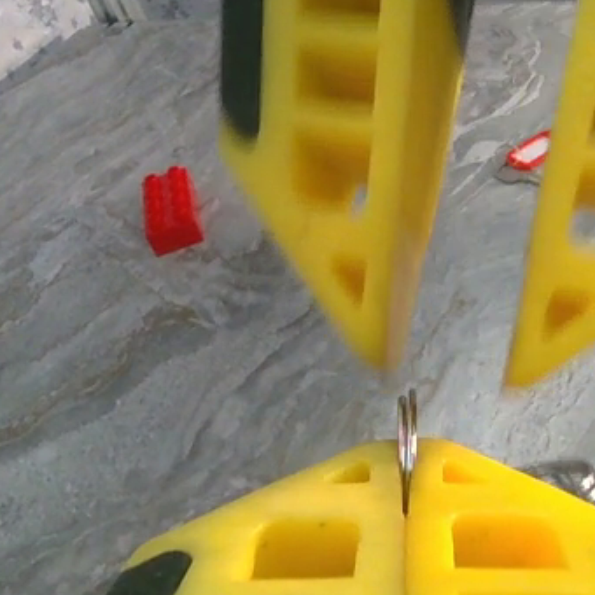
Are my fingertips within 0.84 m of the small red-headed key at pixel (529, 153)? (yes/no)
Yes.
